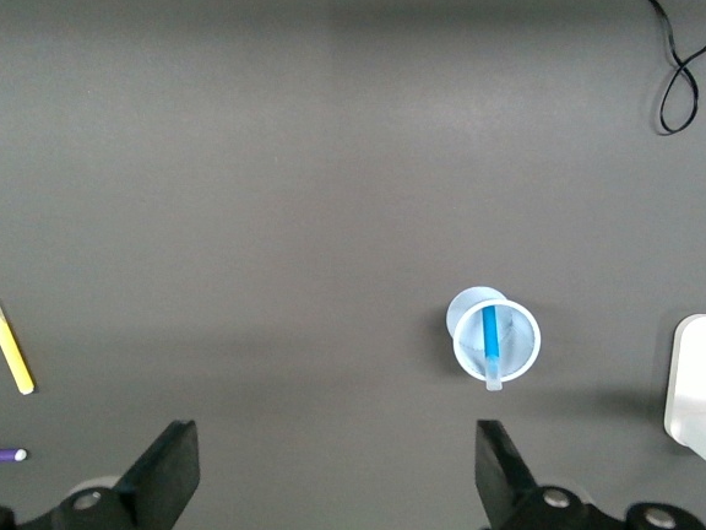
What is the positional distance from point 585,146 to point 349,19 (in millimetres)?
310

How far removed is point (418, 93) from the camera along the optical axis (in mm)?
550

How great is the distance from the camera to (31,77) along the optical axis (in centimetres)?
57.1

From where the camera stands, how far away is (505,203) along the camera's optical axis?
1.849ft

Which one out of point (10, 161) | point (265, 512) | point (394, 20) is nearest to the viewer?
point (394, 20)

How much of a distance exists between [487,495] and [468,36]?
0.528 meters

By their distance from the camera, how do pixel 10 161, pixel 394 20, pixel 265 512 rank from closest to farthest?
pixel 394 20 < pixel 10 161 < pixel 265 512

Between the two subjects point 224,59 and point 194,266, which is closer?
point 224,59

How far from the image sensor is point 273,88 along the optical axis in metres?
0.558

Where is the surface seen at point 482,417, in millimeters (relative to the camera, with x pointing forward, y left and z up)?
(606, -167, -197)

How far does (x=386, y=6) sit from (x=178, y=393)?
541 millimetres

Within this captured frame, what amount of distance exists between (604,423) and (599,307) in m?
0.155

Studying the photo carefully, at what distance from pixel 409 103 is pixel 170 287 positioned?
0.370 m

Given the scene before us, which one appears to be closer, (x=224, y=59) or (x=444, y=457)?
(x=224, y=59)

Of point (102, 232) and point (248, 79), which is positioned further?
point (102, 232)

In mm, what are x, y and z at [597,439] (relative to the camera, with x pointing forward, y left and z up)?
(602, -316, -226)

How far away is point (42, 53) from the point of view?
566 mm

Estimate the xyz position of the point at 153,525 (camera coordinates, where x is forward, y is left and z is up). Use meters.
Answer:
(0.120, 0.051, -0.067)

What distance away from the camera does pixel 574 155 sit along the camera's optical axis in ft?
1.808

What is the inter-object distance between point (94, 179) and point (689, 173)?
0.714m

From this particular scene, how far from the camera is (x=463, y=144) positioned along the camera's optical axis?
55.6 cm

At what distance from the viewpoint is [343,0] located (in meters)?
0.539

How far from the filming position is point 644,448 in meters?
0.600
